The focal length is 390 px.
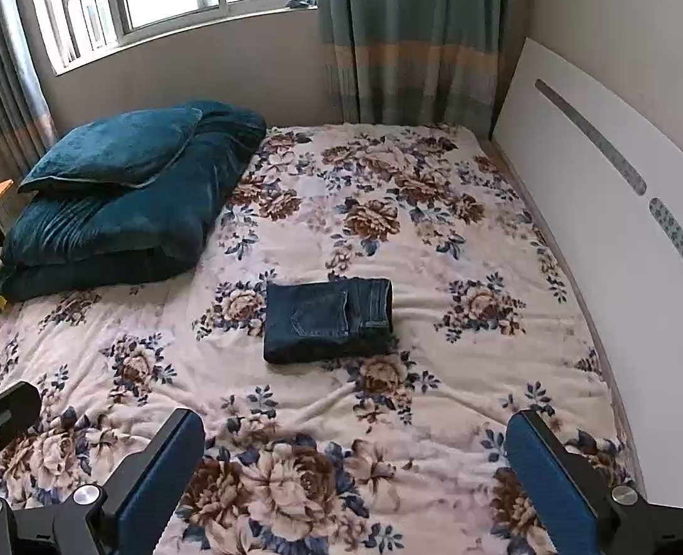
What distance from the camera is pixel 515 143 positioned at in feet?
4.434

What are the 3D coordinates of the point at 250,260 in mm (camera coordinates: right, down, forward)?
(-250, -48, 1043)

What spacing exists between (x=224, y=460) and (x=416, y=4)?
1680 mm

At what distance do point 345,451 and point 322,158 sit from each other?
101.2 centimetres

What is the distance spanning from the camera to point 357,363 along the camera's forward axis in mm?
812

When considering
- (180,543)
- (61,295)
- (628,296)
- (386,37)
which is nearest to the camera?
(180,543)

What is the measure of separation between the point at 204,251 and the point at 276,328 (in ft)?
1.323

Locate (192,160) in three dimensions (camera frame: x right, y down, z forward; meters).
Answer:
(-0.468, -0.375, 1.121)

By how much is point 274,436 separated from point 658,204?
3.229 feet

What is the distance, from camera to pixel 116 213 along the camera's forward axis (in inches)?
37.52

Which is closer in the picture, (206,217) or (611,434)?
(611,434)

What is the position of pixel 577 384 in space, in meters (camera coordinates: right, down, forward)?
(0.533, 0.234, 0.728)

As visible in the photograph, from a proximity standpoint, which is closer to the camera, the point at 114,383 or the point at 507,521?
the point at 507,521

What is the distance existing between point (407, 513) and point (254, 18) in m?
1.840

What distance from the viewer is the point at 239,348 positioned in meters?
0.854

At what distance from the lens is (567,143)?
1.014 m

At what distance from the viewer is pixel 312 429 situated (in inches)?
27.97

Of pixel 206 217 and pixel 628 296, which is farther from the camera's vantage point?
pixel 206 217

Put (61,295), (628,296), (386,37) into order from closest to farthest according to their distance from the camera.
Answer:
(628,296) < (61,295) < (386,37)

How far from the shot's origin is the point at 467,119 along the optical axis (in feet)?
5.165

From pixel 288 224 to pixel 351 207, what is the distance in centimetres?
19.5

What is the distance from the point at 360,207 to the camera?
1.153 meters

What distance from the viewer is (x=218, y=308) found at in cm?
93.9
